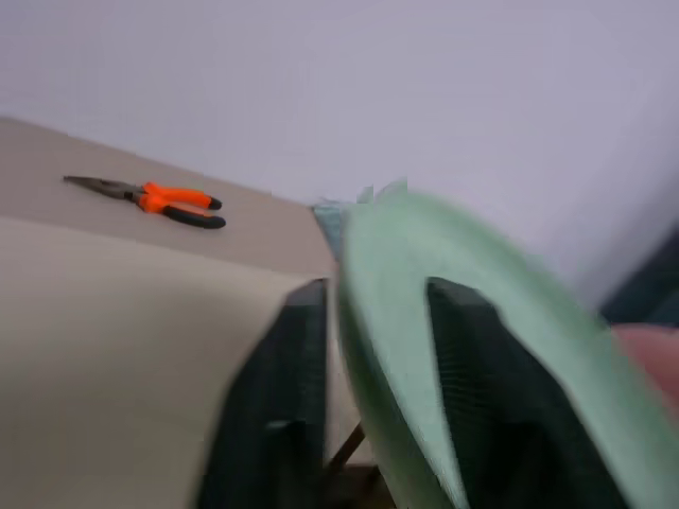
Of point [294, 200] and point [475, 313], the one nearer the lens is point [475, 313].
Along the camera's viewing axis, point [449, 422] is 0.08 m out.
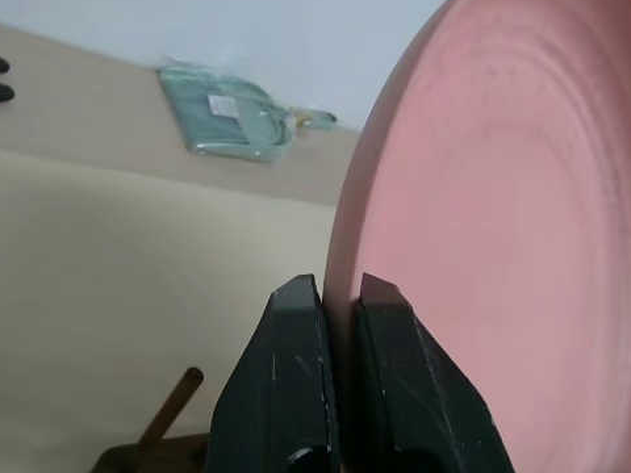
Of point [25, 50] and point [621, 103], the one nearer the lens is point [621, 103].
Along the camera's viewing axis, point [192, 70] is 0.56 m out.
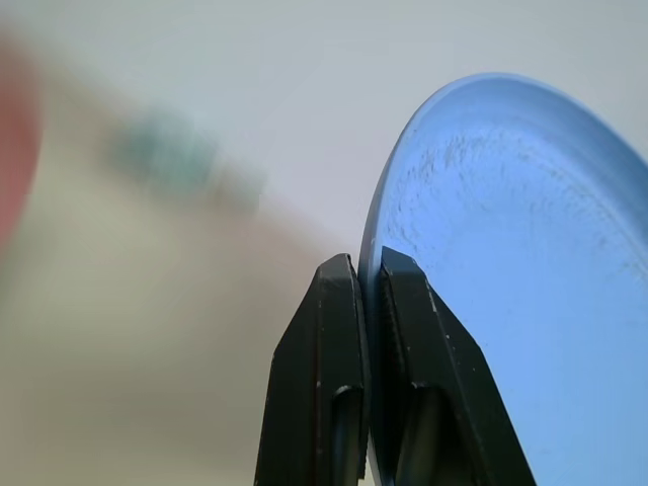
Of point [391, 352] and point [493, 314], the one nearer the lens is point [391, 352].
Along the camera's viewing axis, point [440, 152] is 0.14 m out.
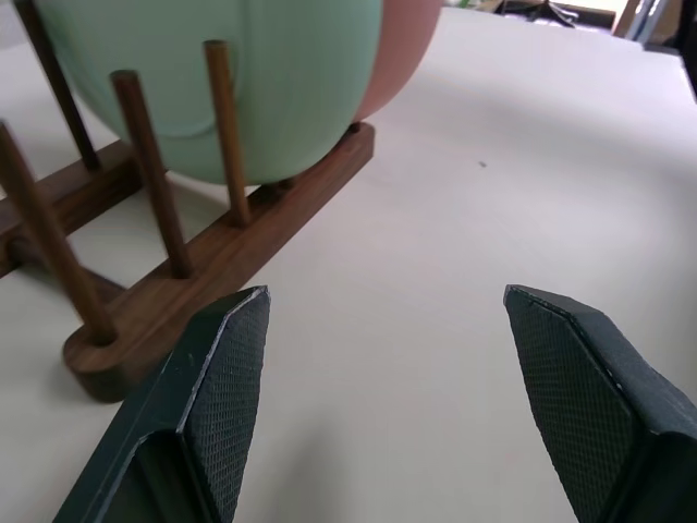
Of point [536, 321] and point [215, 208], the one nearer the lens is point [536, 321].
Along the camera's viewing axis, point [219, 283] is 0.17 m out.
